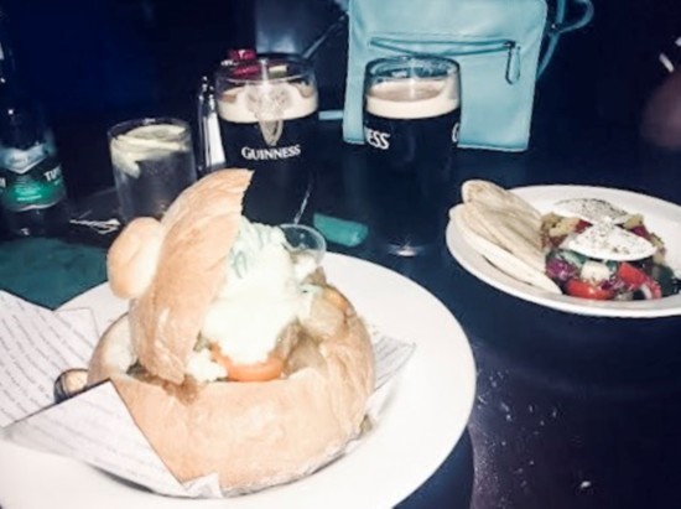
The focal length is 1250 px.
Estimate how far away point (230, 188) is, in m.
0.722
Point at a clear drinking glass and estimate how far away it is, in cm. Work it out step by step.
Location: (411, 147)
Endpoints: (409, 254), (414, 56)
Span in pixels = sqrt((414 - 409)^2 + (254 - 56)^2) = 198 px
Physical span ≈ 15.2 cm
Distance = focal length * physical span / span in pixels = 1250 * 15.2 / 198 = 96.0 cm
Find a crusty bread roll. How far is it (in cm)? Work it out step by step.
Location: (232, 410)
Endpoints: (135, 227), (308, 472)
Span in pixels = sqrt((308 - 135)^2 + (472 - 227)^2) = 300 px
Physical span ≈ 17.1 cm
Distance = focal length * physical span / span in pixels = 1250 * 17.1 / 300 = 71.2 cm
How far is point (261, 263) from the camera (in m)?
0.740
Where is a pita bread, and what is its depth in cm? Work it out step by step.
Location: (502, 255)
Endpoints: (450, 216), (560, 292)
Span in pixels = sqrt((560 - 450)^2 + (292 - 216)^2) = 134 px
Physical span ≈ 9.3 cm
Distance = focal length * physical span / span in pixels = 1250 * 9.3 / 134 = 86.8 cm
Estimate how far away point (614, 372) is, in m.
0.788
